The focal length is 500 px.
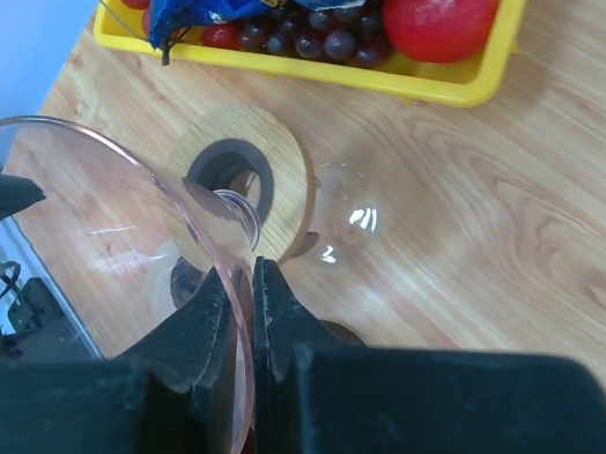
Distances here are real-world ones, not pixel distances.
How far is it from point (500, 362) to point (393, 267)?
349 millimetres

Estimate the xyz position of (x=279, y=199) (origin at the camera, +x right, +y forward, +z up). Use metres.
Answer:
(-0.013, 0.260, 0.015)

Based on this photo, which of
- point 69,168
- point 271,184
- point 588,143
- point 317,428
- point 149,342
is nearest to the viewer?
point 317,428

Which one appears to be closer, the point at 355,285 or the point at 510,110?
the point at 510,110

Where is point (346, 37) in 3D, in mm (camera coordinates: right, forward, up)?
(29, 334, 128)

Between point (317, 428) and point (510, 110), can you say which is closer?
point (317, 428)

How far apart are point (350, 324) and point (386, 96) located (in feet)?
0.583

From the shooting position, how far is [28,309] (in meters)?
0.170

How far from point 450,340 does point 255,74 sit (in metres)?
0.273

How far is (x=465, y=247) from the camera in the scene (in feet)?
1.177

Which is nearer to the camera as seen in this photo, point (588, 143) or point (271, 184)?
point (271, 184)

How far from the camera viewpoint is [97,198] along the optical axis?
0.530 ft

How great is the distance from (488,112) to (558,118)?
4.2cm

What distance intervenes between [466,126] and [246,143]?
174 millimetres

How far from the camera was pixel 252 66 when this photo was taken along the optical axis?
0.370 metres

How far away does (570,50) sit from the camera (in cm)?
33.5

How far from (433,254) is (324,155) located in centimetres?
11.6

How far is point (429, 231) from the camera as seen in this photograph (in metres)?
0.370

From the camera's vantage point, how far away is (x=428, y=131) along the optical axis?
37.3 cm

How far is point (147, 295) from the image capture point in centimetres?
18.0

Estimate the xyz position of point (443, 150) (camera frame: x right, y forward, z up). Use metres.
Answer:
(0.100, 0.368, 0.055)

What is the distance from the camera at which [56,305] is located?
172mm

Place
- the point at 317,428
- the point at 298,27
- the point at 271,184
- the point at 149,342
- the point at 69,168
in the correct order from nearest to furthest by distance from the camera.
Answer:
the point at 317,428, the point at 149,342, the point at 69,168, the point at 271,184, the point at 298,27
